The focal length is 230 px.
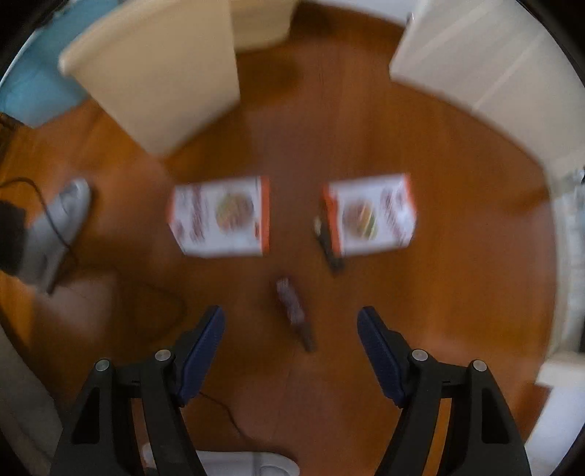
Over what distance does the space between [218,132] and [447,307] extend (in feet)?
1.636

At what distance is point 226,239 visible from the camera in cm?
30.8

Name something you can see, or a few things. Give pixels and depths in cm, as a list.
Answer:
- wooden floor (338, 342): 30.6 cm
- small dark wrapper (293, 311): 30.7 cm

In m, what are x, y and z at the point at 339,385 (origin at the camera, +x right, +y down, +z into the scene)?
(0.074, 0.205, 0.298)

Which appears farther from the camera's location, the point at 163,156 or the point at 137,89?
the point at 163,156

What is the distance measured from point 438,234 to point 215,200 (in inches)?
14.58

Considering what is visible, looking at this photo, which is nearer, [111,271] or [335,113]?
[111,271]

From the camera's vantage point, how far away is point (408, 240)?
1.040 feet

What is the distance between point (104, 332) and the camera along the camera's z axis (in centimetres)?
28.5

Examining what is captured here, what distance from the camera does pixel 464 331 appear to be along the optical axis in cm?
31.6

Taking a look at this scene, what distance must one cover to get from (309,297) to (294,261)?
55mm

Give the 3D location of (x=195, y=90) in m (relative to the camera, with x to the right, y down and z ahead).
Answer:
(-0.134, -0.226, 0.242)

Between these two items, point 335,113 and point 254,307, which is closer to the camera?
point 254,307

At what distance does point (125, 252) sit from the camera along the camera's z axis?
30.6cm

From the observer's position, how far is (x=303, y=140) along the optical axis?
1.123ft

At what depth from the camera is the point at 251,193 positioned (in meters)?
0.322

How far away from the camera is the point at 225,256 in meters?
0.312

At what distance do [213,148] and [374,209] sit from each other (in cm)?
27.3
